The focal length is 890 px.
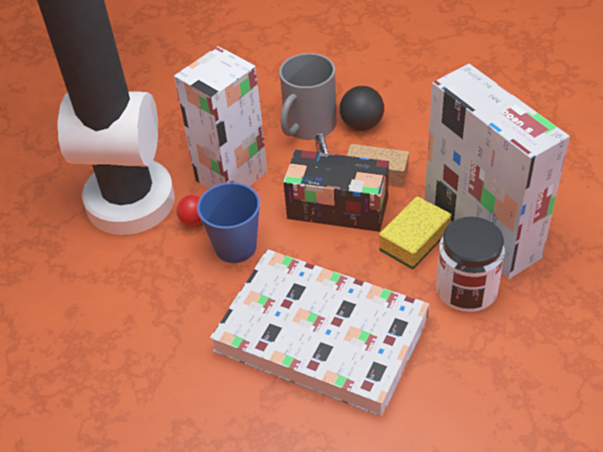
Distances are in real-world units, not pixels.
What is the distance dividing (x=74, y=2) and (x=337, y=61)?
57.4cm

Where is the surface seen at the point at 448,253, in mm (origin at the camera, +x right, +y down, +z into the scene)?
(173, 32, 1052)

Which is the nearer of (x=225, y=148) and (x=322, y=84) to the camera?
(x=225, y=148)

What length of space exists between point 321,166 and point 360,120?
144mm

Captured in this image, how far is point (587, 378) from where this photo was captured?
40.85 inches

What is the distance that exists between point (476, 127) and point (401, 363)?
289mm

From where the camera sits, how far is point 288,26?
5.018ft

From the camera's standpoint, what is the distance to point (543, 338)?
3.533 feet

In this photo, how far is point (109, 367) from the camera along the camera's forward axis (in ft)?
3.55

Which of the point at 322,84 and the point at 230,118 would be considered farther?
the point at 322,84

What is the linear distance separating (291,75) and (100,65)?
14.24 inches

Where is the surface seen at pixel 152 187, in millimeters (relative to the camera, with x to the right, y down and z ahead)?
(-206, -53, 1236)

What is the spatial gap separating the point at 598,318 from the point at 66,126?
70.0 centimetres

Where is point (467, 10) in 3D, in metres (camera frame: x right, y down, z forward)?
(0.283, -0.369, 1.531)

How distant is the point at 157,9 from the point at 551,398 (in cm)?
97.6

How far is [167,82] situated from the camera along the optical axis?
4.747ft

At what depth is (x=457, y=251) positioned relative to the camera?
1.04 m

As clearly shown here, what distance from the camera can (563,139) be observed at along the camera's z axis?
1.00m

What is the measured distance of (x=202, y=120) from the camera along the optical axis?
116.6cm

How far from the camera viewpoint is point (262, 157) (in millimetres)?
1265
